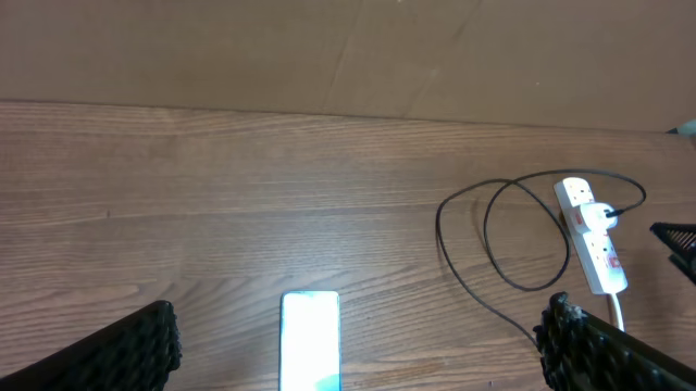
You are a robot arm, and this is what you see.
L/R of the phone w.r.t. gripper: left
remaining stroke from fingertips to the phone: 27.4 centimeters
